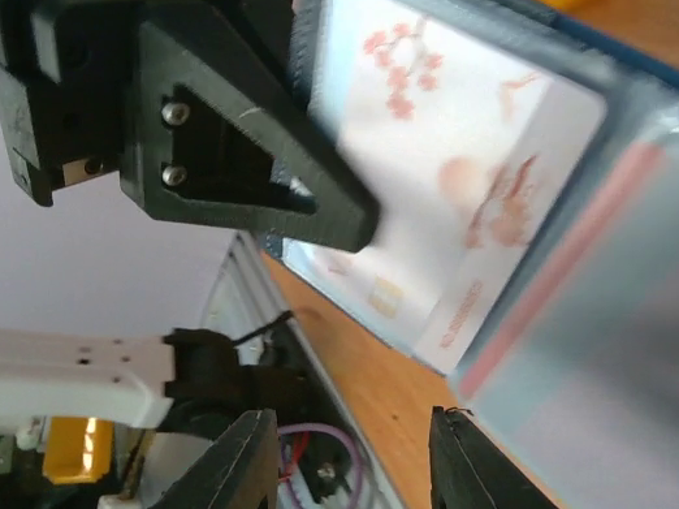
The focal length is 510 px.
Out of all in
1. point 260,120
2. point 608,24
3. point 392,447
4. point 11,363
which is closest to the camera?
point 260,120

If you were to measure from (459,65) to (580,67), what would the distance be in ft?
0.075

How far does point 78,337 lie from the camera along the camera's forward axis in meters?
0.394

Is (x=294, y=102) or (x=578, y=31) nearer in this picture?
(x=578, y=31)

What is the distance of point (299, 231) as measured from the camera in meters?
0.144

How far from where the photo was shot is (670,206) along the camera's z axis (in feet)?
0.260

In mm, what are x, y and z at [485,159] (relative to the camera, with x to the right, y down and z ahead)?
(30, -19, 104)

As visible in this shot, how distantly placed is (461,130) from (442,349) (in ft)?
0.196

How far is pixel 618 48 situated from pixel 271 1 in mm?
104

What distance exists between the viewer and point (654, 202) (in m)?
0.081

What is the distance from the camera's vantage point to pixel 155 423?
1.365ft

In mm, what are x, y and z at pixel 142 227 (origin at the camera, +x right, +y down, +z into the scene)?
(-264, -37, 690)

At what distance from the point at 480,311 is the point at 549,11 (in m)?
0.066

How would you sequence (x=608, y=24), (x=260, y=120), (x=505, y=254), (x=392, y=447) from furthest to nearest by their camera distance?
1. (x=392, y=447)
2. (x=608, y=24)
3. (x=260, y=120)
4. (x=505, y=254)

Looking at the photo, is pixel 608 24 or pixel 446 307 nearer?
pixel 446 307

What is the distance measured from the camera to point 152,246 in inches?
27.96

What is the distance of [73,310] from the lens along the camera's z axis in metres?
0.697

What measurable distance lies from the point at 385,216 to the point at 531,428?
0.061m

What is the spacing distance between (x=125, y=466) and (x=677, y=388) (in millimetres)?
1045

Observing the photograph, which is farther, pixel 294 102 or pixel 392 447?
pixel 392 447

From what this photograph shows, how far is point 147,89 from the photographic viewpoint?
0.457 ft

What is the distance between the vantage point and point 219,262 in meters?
0.771

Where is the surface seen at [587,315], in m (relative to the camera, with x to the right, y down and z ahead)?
(0.048, 0.012, 0.098)
